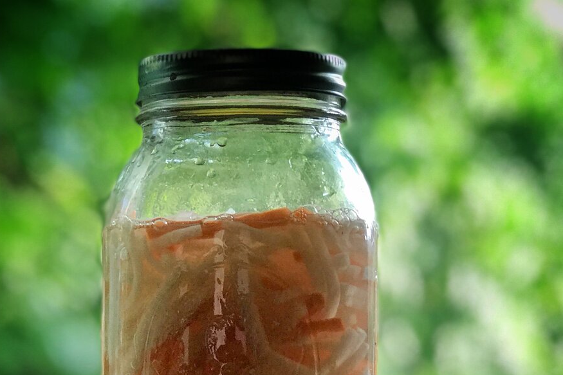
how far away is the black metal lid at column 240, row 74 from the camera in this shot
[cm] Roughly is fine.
Roughly 49 cm

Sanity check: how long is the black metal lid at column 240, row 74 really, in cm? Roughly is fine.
Roughly 7 cm

